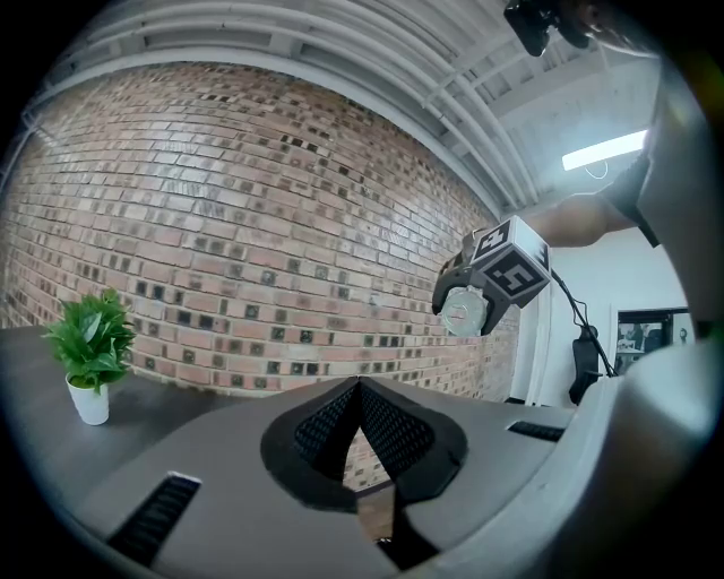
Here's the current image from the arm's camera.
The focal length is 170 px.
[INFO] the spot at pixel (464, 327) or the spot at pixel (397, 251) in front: The spot at pixel (464, 327).
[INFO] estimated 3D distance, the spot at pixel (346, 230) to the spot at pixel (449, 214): 837 mm.
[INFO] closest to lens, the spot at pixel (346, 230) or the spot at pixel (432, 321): The spot at pixel (346, 230).
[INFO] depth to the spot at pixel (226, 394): 425 mm.
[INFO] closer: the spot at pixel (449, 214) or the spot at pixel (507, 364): The spot at pixel (449, 214).
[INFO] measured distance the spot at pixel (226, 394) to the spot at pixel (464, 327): 700 mm.
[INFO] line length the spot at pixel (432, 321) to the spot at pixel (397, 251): 435 mm.
